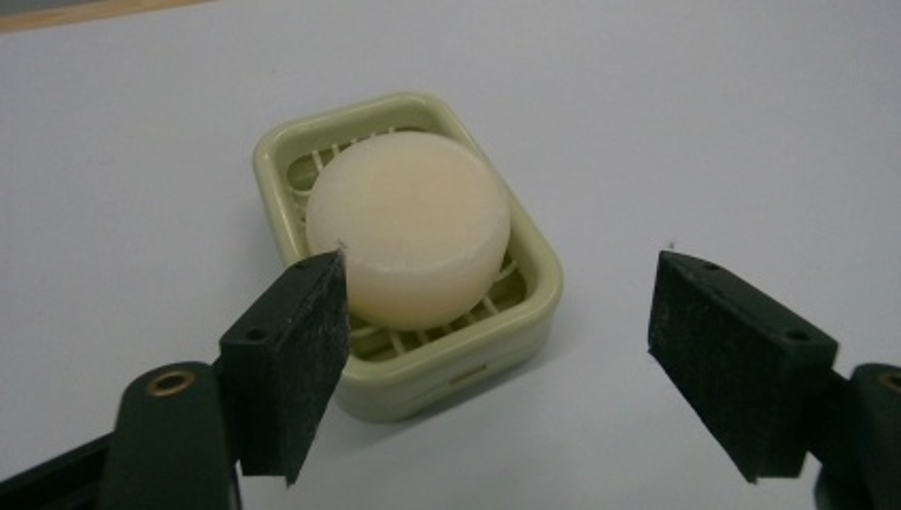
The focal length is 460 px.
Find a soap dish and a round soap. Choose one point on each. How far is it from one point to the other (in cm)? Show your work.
Soap dish: pixel (532, 309), depth ≈ 14.5 cm
Round soap: pixel (411, 228), depth ≈ 14.1 cm
Gap across the image ≈ 4.5 cm
Depth gap = 14.5 − 14.1 = 0.4 cm
Total distance = √(gap across the image² + depth gap²) = √(4.5² + 0.4²) = 4.5 cm
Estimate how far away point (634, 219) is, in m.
0.209
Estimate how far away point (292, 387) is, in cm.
6.8
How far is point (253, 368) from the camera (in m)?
0.063
